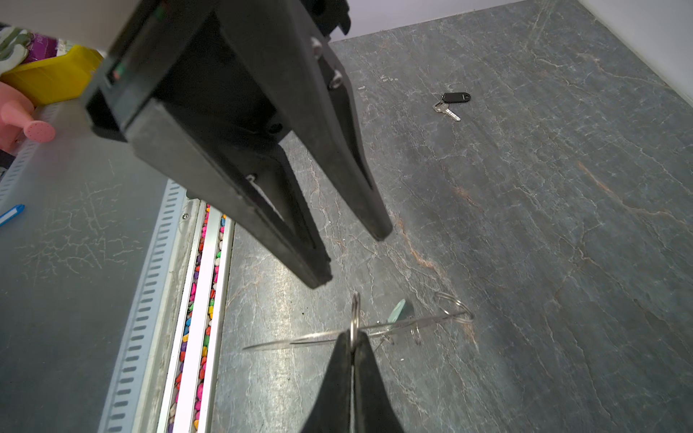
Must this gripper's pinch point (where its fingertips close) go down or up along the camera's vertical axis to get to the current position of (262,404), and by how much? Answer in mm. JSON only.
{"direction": "down", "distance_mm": 152}

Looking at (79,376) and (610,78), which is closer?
(79,376)

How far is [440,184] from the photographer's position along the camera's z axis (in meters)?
0.36

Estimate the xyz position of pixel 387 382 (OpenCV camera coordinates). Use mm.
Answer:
(40, 176, 261)

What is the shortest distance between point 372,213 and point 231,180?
50 millimetres

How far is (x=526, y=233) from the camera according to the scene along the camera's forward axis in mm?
310

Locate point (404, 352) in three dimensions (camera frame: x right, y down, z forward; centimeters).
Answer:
(6.0, 15.1, 27.1)

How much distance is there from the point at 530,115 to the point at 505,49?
16.5 centimetres

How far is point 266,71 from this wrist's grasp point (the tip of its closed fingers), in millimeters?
95

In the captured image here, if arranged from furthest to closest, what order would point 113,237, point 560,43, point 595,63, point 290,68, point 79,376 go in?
point 560,43 → point 595,63 → point 113,237 → point 79,376 → point 290,68

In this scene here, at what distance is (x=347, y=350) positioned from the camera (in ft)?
0.27

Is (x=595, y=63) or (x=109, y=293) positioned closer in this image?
(x=109, y=293)

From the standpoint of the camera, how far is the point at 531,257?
0.976 ft

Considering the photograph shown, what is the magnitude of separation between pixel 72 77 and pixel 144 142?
2.476 feet

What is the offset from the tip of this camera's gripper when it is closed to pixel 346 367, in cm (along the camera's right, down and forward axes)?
(0.0, -0.5, -2.0)

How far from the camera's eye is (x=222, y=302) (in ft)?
1.08

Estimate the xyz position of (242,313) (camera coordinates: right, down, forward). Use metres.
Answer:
(-0.139, 0.127, 0.314)

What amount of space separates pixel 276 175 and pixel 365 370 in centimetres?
9.3

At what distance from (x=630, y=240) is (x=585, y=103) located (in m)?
0.22

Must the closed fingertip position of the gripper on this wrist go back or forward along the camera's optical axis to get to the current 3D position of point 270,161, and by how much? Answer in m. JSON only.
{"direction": "forward", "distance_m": 0.029}

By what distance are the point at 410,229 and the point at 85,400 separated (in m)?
0.45

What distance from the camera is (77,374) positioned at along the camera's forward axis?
0.31m

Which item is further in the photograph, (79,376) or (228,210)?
(79,376)

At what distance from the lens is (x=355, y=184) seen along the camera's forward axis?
0.267 feet

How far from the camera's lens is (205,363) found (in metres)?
0.30

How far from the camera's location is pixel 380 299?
11.77 inches

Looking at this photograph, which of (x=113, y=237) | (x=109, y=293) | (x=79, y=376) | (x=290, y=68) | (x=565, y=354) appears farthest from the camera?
(x=113, y=237)
